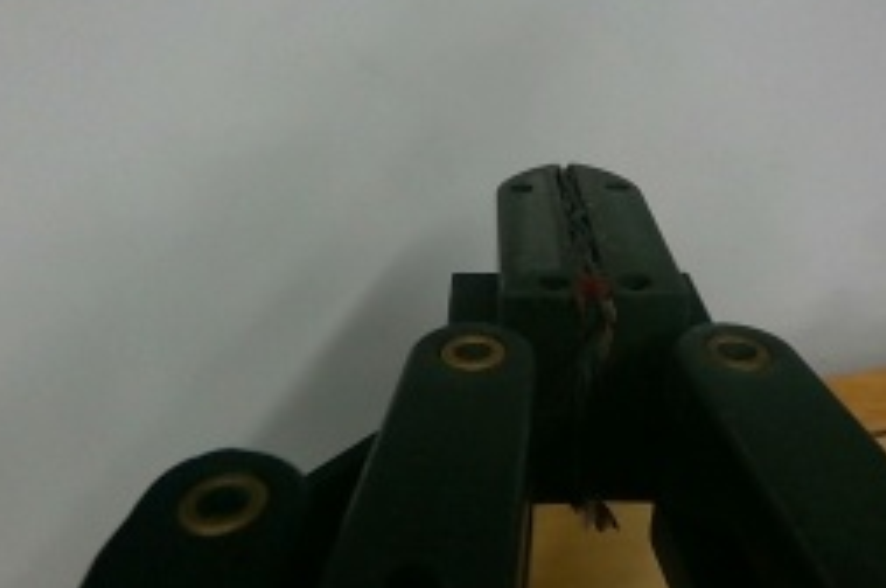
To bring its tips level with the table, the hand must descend 0.028 m.
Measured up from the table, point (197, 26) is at 0.000 m.
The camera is 0.133 m above the table.
